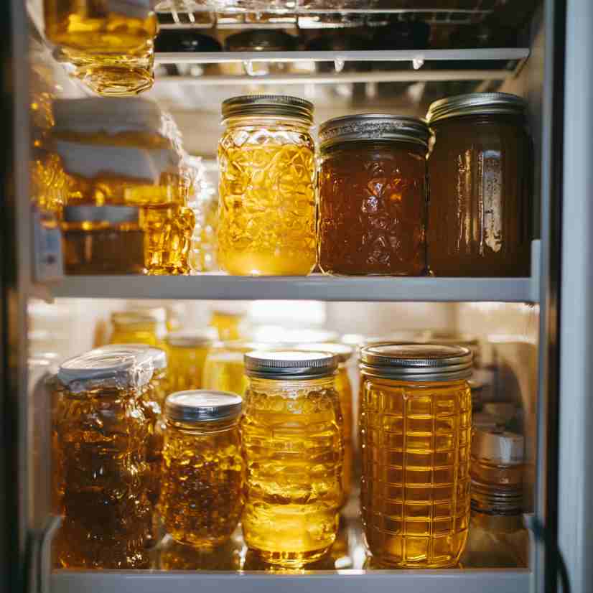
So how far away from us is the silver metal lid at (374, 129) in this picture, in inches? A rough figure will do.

About 25 in.

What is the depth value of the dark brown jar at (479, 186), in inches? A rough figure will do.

About 25 in.

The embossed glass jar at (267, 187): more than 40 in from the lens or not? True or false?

False.

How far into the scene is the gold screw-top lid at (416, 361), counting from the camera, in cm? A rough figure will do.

About 63 cm.

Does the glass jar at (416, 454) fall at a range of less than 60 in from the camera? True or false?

True.

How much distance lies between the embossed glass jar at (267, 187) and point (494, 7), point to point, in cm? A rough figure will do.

About 25 cm.

